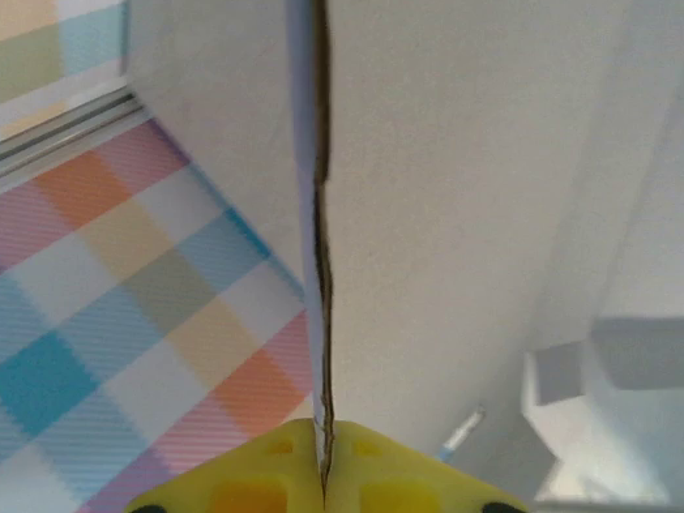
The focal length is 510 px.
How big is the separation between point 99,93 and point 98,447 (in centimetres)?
44.1

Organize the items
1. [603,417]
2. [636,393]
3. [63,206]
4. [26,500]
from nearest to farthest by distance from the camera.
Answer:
[636,393] → [603,417] → [26,500] → [63,206]

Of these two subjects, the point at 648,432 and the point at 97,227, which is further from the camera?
the point at 97,227

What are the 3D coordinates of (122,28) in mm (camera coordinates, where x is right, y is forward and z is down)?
(-258, 584, -268)

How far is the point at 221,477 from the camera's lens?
0.231 feet

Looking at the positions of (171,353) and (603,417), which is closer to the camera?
(603,417)

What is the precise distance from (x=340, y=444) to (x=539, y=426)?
0.475 meters

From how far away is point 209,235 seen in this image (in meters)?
0.691

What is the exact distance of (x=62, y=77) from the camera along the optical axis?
0.579m

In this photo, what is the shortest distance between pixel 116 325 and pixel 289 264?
0.725ft

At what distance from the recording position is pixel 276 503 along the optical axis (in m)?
0.071

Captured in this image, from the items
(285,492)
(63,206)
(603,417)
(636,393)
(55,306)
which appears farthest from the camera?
(63,206)

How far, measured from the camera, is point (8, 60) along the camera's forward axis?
50.4 centimetres

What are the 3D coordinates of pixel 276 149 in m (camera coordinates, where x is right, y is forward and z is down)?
(-0.068, 0.524, -0.110)

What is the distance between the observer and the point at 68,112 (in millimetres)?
639

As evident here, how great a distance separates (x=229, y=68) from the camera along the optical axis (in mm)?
498

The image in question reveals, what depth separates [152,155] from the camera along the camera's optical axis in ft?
2.293

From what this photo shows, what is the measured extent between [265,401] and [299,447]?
1.925ft

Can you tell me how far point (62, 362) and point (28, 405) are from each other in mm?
55

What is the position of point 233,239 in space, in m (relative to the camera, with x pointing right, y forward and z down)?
(-0.151, 0.704, -0.023)

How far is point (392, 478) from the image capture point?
0.234ft

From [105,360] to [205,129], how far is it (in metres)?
0.295

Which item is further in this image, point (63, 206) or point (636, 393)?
point (63, 206)
